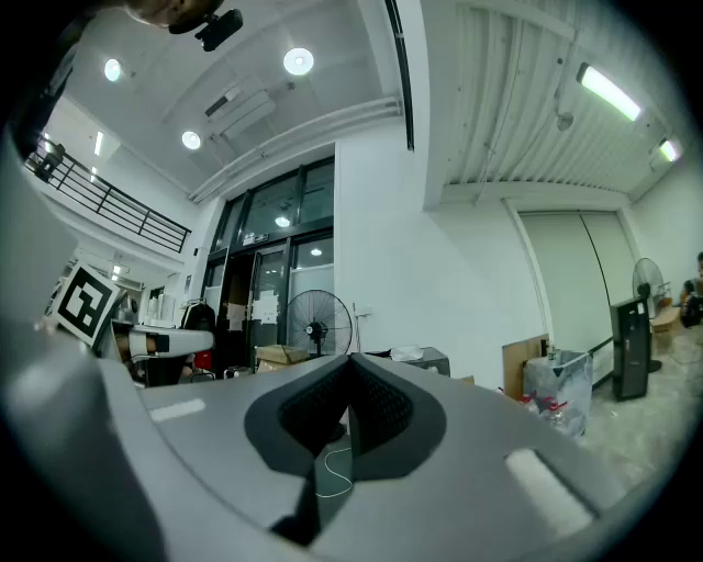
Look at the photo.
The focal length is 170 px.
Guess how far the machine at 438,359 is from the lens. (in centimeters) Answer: 78
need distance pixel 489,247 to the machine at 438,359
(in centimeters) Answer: 149
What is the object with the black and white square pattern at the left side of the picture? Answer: It's a printed square marker, like the kind used for tracking position.
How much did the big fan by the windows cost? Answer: The photo can't tell me its price.
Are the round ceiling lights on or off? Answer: On
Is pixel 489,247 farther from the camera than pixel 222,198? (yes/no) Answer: No
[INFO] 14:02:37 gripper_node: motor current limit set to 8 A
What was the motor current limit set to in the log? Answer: It was set to 8 A.
